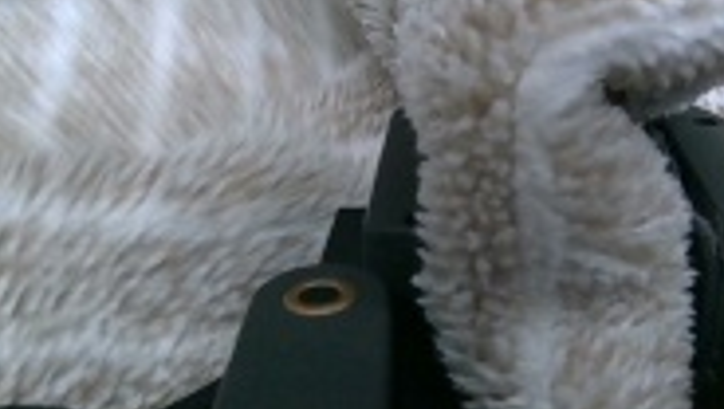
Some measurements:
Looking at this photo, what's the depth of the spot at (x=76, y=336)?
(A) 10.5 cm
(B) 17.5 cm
A
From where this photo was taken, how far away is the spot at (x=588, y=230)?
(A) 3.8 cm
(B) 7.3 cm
B
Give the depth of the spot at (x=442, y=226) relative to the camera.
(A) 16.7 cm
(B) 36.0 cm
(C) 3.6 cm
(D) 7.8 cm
D
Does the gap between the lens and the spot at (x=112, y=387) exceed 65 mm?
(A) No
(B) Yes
B
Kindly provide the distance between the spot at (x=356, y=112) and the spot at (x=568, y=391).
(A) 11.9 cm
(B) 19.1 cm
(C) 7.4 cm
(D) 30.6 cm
C
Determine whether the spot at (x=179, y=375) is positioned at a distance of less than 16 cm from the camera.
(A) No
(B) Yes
B
